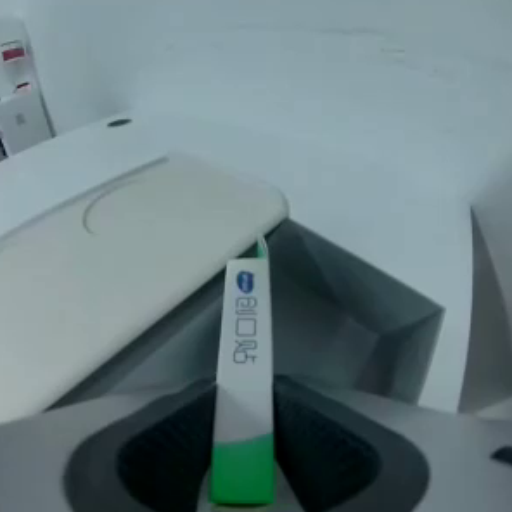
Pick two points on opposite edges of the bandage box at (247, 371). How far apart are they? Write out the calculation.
Real size ≈ 2.2 cm
Edges: (216, 370), (271, 372)
Size in pixels = √((271 − 216)² + (372 − 370)²) = 55 px
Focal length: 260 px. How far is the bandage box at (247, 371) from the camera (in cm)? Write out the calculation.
Distance = focal length × real size ÷ size in pixels = 260 × 2.2 ÷ 55 = 10.4 cm
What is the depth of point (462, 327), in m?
0.18
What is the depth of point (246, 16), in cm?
37.6
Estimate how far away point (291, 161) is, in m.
0.41
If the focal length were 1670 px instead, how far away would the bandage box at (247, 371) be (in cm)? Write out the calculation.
Distance = focal length × real size ÷ size in pixels = 1670 × 2.2 ÷ 55 = 66.8 cm
